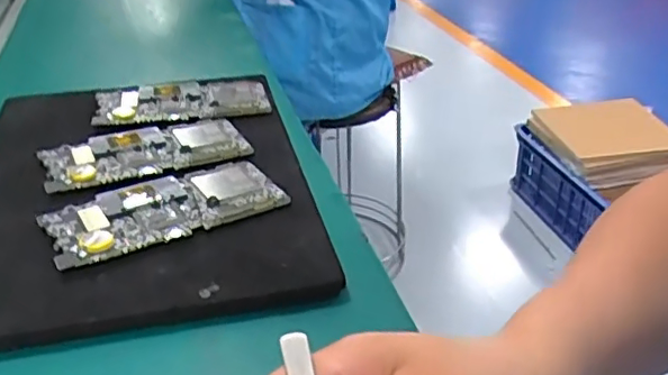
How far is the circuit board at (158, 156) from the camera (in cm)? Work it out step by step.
Edge pixels: (44, 182), (249, 142)
Actual size ≈ 16.5 cm
Size in pixels = sqrt((249 - 44)^2 + (182 - 142)^2) = 209 px
Focal length ≈ 640 px
Distance from the camera = focal length * actual size / size in pixels = 640 * 16.5 / 209 = 50.5 cm
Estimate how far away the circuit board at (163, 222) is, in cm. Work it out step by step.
Edge pixels: (53, 244), (272, 181)
Actual size ≈ 15.6 cm
Size in pixels = sqrt((272 - 53)^2 + (244 - 181)^2) = 228 px
Distance from the camera = focal length * actual size / size in pixels = 640 * 15.6 / 228 = 43.8 cm
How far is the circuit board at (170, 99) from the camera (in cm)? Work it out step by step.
Edge pixels: (97, 107), (267, 95)
Actual size ≈ 15.6 cm
Size in pixels = sqrt((267 - 97)^2 + (107 - 95)^2) = 170 px
Distance from the camera = focal length * actual size / size in pixels = 640 * 15.6 / 170 = 58.7 cm
